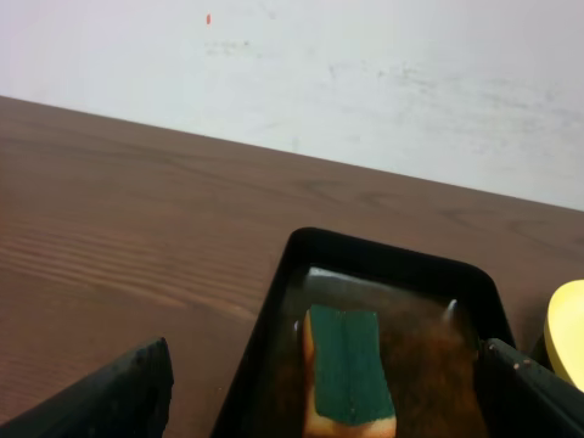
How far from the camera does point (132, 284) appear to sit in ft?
1.09

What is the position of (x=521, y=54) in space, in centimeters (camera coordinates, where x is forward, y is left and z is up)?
(48.5, -29.6, 21.4)

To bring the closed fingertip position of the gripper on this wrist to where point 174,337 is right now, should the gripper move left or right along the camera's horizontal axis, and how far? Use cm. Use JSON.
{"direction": "left", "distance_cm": 9.1}

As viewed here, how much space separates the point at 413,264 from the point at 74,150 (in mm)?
431

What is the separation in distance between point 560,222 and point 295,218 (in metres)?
0.40

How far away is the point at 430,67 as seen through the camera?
0.51 m

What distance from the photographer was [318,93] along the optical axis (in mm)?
549

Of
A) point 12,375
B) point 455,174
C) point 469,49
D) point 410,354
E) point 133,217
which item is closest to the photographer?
point 12,375

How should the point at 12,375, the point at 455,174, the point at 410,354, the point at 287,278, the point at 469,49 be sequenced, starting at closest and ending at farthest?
the point at 12,375
the point at 410,354
the point at 287,278
the point at 469,49
the point at 455,174

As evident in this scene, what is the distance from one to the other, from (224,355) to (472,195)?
450 millimetres

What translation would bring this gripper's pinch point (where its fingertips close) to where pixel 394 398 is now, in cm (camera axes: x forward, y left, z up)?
(17.3, -6.5, -9.1)

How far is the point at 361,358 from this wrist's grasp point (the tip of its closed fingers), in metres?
0.18

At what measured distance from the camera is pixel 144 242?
0.38m

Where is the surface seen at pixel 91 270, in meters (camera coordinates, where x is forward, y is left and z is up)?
(0.339, 0.164, -0.043)

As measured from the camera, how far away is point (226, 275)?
355 millimetres

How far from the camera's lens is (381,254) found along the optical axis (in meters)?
0.36

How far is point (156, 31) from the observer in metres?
0.54

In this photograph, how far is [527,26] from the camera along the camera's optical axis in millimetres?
468

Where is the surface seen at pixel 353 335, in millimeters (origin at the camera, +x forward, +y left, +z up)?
(276, -44, -82)

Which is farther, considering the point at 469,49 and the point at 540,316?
the point at 469,49

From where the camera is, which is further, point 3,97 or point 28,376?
point 3,97

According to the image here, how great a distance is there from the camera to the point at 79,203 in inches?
16.44

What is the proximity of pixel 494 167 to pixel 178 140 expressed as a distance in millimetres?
468

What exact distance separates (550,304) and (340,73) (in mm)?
377

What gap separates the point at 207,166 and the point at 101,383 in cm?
47.3

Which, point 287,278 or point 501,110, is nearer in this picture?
point 287,278

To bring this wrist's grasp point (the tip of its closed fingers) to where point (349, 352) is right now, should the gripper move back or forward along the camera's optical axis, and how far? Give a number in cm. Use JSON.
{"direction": "forward", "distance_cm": 16.9}
